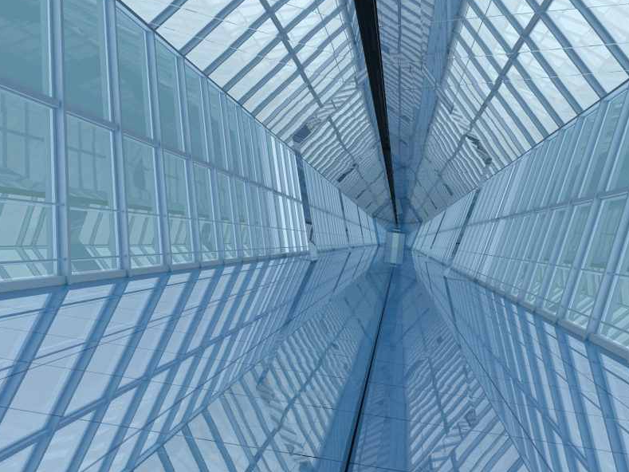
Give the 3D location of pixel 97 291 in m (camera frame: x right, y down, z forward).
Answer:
(-2.61, 0.60, 8.90)

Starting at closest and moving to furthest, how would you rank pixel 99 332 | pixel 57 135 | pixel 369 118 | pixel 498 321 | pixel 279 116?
1. pixel 99 332
2. pixel 57 135
3. pixel 498 321
4. pixel 369 118
5. pixel 279 116

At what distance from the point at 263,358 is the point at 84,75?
108 ft

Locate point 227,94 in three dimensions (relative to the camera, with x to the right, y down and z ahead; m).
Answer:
(-2.55, -3.98, 19.53)

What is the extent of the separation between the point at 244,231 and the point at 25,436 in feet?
99.1

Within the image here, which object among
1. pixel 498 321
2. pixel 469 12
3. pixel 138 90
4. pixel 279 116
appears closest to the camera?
pixel 469 12

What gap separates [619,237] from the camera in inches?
407

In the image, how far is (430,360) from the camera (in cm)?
683

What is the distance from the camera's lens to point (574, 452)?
169 inches

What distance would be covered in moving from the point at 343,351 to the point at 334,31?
13.9 feet

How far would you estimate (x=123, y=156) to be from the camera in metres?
11.3

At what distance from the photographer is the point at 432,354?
285 inches

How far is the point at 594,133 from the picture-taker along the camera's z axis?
14.2 meters

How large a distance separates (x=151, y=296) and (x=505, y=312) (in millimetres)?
7113

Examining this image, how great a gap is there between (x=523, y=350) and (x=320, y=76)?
619 cm

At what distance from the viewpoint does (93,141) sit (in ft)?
108

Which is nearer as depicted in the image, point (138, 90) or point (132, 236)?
point (132, 236)

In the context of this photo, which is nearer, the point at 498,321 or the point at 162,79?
the point at 498,321

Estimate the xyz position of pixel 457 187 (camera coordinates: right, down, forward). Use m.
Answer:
(8.00, -2.58, 38.40)

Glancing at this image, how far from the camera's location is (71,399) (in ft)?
13.5

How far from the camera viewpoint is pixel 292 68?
12483 mm

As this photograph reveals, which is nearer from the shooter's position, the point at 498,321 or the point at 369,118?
the point at 498,321

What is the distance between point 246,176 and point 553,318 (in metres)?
11.1
